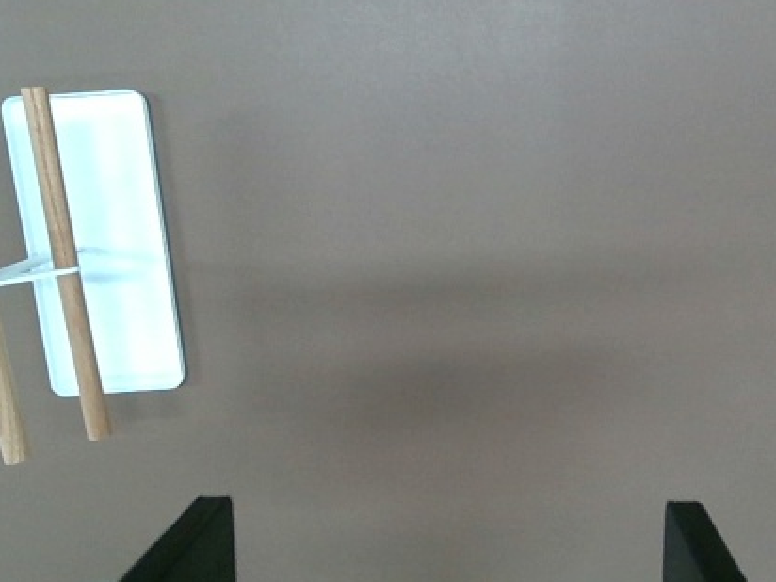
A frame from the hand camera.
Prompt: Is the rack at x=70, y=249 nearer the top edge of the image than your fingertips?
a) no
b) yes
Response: b) yes

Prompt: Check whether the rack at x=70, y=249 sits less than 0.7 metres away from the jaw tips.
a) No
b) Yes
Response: b) Yes

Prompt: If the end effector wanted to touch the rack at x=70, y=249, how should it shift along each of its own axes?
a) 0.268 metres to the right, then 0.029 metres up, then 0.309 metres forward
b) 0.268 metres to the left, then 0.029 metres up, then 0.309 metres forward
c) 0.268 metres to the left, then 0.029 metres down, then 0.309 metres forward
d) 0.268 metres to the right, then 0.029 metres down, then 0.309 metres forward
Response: b) 0.268 metres to the left, then 0.029 metres up, then 0.309 metres forward

